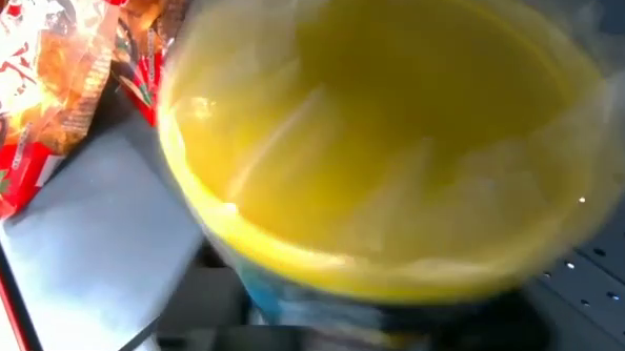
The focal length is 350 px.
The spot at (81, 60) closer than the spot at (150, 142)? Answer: yes
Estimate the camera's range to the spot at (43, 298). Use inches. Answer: 9.9 inches
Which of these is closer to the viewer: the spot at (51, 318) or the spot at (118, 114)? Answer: the spot at (51, 318)
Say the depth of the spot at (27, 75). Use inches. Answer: 10.0 inches
